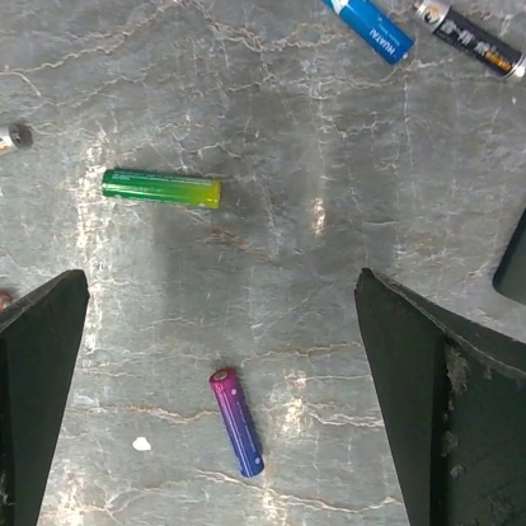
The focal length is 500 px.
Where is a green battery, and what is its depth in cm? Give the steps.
Pixel: (120, 183)
Edge pixels: (103, 181), (218, 194)
Apparent size = √((218 - 103)² + (194 - 181)²) = 116 px
Real size ≈ 4.2 cm
Depth = focal length × real size / apparent size = 500 × 4.2 / 116 = 18.1 cm
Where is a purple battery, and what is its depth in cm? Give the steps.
Pixel: (224, 383)
Edge pixels: (219, 369), (256, 474)
Apparent size = √((256 - 219)² + (474 - 369)²) = 111 px
Real size ≈ 4.4 cm
Depth = focal length × real size / apparent size = 500 × 4.4 / 111 = 19.8 cm
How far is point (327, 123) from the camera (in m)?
0.179
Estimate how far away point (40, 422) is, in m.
0.113
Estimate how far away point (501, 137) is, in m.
0.175
